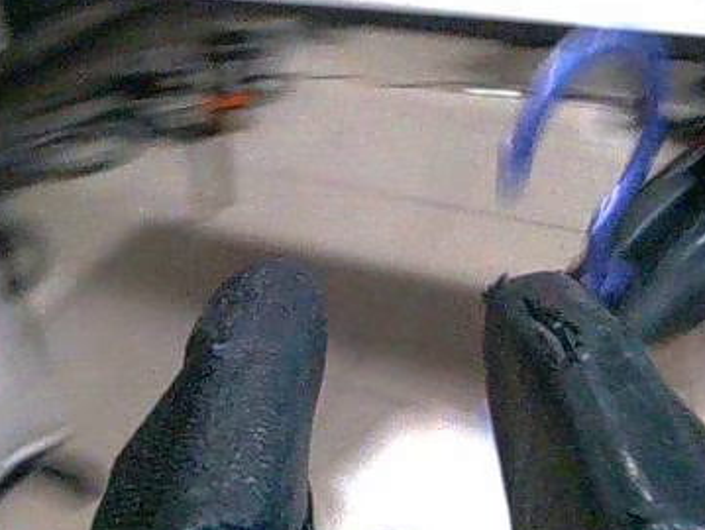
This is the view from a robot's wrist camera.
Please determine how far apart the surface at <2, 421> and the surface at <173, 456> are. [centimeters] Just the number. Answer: 104.4
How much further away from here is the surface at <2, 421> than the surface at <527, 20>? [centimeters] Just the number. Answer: 39.9
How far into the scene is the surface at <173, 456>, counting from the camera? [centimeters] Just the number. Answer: 6.4
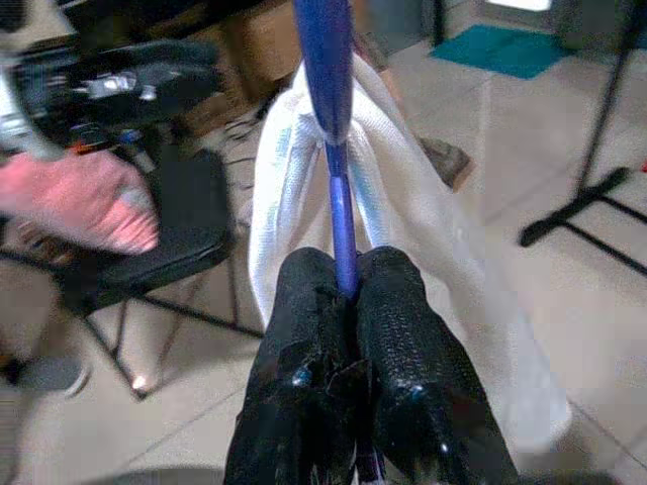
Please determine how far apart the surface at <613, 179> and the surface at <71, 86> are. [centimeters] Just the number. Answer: 124.6
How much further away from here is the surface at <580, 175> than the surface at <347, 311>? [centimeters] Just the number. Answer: 90.6
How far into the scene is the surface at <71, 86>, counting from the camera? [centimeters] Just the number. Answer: 22.2
